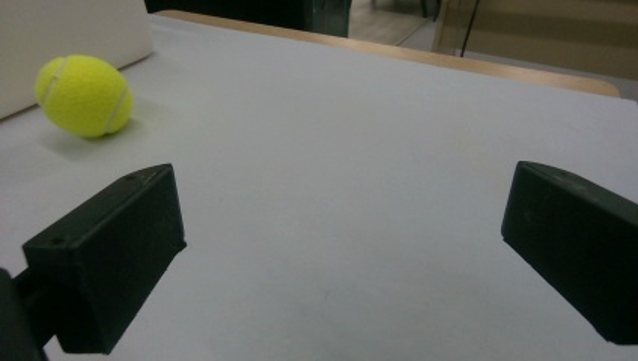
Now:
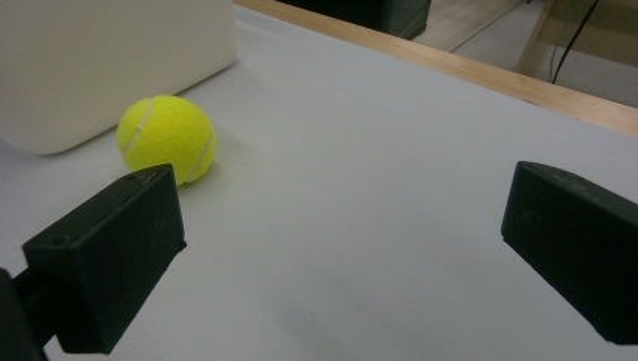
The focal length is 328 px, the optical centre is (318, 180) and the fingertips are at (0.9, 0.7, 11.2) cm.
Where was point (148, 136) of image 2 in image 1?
[64, 82]
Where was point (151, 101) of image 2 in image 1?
[65, 58]
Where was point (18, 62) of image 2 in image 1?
out of view
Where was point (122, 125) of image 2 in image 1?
[40, 77]
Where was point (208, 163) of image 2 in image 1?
[126, 114]
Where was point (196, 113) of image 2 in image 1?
[110, 68]
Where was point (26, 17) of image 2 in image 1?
out of view
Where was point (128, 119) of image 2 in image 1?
[45, 71]
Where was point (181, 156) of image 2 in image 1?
[98, 100]
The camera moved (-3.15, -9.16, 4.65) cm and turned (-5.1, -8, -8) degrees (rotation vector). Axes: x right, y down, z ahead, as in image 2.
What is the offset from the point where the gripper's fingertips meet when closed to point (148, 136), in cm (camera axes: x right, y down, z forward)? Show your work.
In image 1: (64, 82)
Lens distortion: small
With the camera's turn undone = (64, 82) rotated by (5.1, 8, 8) degrees = (140, 30)
Parallax in y = 30 - 136 = -106 px
Pixels from centre = 30 - 180 = -150 px
Depth = (focal length * move down - pixels from centre * move ahead) / parallax = (328 * (-9.16) - (-150) * 4.65) / (-106) = (-3004.48 - (-697.5)) / (-106) = -2306.98 / (-106) = 21.8 cm
Right of the camera = (x - centre x) * depth / focal length = (148 - 318) * 21.8 / 328 = -11.3 cm
Down from the camera = (y - centre y) * depth / focal length = (136 - 180) * 21.8 / 328 = -2.9 cm
Offset = (right, down, depth) - fingertips = (-11.3, -2.9, 21.8) - (0.9, 0.7, 11.2) = (-12.2, -3.6, 10.6) cm
Between the fingers? no
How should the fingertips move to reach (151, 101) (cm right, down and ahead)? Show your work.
In image 1: (65, 58)
Lens distortion: small
With the camera's turn undone = (65, 58) rotated by (5.1, 8, 8) degrees = (143, 6)
Parallax in y = 6 - 101 = -95 px
Pixels from centre = 6 - 180 = -174 px
Depth = (focal length * move down - pixels from centre * move ahead) / parallax = (328 * (-9.16) - (-174) * 4.65) / (-95) = (-3004.48 - (-809.1)) / (-95) = -2195.38 / (-95) = 23.1 cm
Right of the camera = (x - centre x) * depth / focal length = (151 - 318) * 23.1 / 328 = -11.8 cm
Down from the camera = (y - centre y) * depth / focal length = (101 - 180) * 23.1 / 328 = -5.6 cm
Offset = (right, down, depth) - fingertips = (-11.8, -5.6, 23.1) - (0.9, 0.7, 11.2) = (-12.7, -6.3, 11.9) cm
Between the fingers? no
